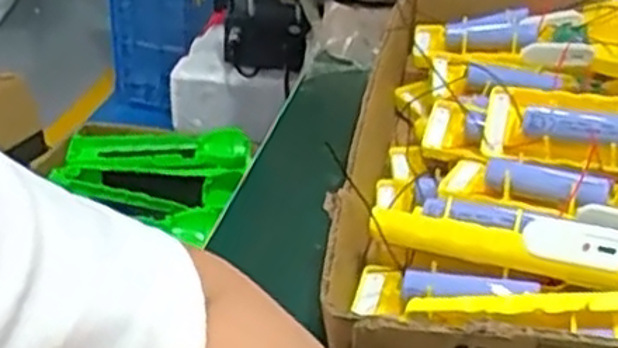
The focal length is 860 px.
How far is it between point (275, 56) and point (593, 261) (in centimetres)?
74.6

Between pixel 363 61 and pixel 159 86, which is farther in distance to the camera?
pixel 159 86

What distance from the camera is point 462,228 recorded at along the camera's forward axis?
420 millimetres

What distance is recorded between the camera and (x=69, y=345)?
10.20 inches

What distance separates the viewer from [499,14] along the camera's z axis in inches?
26.38

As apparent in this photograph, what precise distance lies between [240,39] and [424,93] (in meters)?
0.538

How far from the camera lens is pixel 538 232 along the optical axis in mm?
407

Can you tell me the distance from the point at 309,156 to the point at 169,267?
0.298m

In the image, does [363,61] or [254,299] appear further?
[363,61]

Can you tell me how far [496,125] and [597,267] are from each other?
128 mm

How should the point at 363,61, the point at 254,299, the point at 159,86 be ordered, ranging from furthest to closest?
the point at 159,86 → the point at 363,61 → the point at 254,299

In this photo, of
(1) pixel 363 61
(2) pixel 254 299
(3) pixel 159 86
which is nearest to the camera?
(2) pixel 254 299

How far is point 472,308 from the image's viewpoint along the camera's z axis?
0.380 meters

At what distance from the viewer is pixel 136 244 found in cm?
30.1

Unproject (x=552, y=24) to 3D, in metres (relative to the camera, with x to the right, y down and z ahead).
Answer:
(0.180, -0.111, 0.639)

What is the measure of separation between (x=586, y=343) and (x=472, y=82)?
0.270 meters

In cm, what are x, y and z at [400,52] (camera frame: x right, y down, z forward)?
(7.1, -9.4, 66.9)

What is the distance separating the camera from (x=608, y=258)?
15.46 inches

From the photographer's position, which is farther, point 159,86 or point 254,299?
point 159,86

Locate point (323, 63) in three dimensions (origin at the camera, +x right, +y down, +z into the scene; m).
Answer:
(0.013, -0.095, 0.740)

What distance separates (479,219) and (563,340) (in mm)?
93

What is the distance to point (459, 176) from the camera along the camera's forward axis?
50.1 cm

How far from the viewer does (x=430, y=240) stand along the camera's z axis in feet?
1.408
